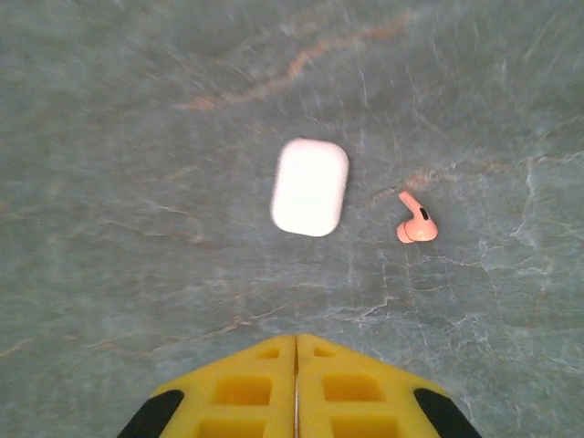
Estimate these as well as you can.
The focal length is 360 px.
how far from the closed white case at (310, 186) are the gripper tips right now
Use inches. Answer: 5.3
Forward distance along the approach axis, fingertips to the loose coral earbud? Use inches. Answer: 4.5
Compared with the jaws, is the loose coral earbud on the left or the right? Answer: right
